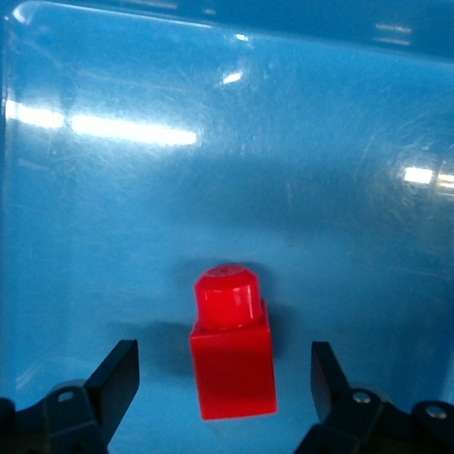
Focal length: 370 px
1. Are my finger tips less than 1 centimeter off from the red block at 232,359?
Nope.
